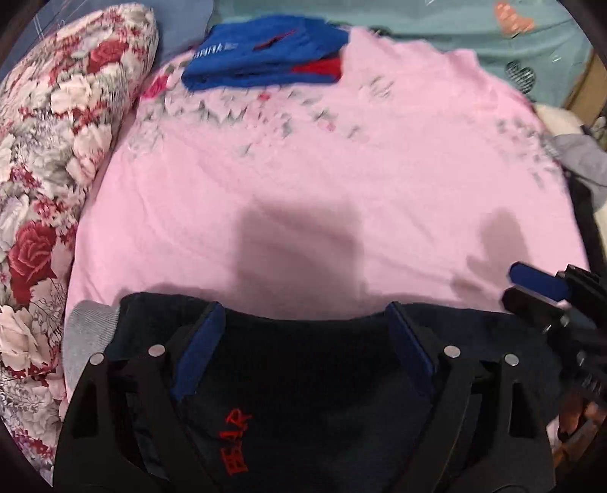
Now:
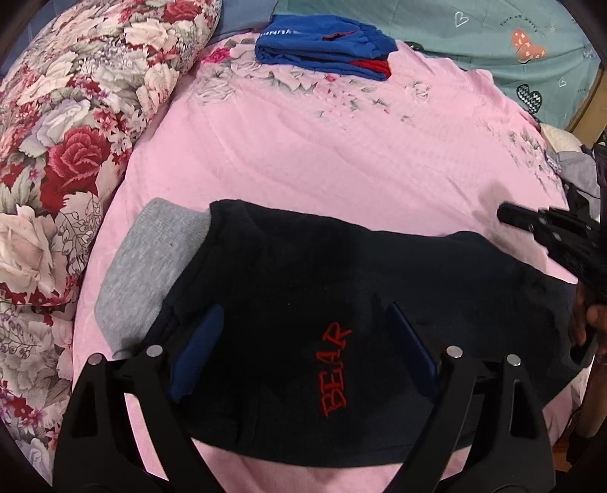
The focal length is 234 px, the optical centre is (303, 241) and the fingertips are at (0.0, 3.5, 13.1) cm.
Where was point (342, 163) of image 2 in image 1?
[259, 216]
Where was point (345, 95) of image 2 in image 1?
[278, 117]
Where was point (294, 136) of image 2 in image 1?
[213, 186]
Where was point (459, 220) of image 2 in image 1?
[417, 272]
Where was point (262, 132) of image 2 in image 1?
[182, 187]
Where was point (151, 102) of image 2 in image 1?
[84, 170]
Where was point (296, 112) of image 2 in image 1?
[217, 154]
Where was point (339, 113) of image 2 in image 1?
[268, 143]
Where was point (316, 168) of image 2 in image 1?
[231, 227]
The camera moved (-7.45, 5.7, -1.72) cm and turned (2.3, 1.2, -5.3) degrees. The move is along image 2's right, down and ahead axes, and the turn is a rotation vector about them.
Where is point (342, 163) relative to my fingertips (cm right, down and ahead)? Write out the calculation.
In image 1: (259, 216)
Lens distortion: small
Without the rotation = (259, 216) rotated by (-2.3, -1.2, 5.3) degrees = (256, 221)
Parallax in x = 256 - 342 = -86 px
Pixels from centre = 256 - 303 = -47 px
Depth = (focal length * move right - pixels from centre * move ahead) / parallax = (234 * (-7.45) - (-47) * (-1.72)) / (-86) = (-1743.3 - 80.84) / (-86) = -1824.14 / (-86) = 21.2 cm
Right of the camera: about 3.7 cm
Down from the camera: about -7.5 cm
From the fingertips = (right, down, depth) - fingertips = (3.7, -7.5, 21.2) - (0.0, 3.5, 13.1) = (3.7, -11.0, 8.1) cm
Between the fingers? no
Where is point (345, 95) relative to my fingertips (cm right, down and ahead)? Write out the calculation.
In image 1: (278, 117)
Lens distortion: too large to triangulate
Estimated depth: about 25.1 cm
Right of the camera: about 5.4 cm
Down from the camera: about -18.5 cm
From the fingertips = (right, down, depth) - fingertips = (5.4, -18.5, 25.1) - (0.0, 3.5, 13.1) = (5.4, -22.0, 12.0) cm
Between the fingers? no
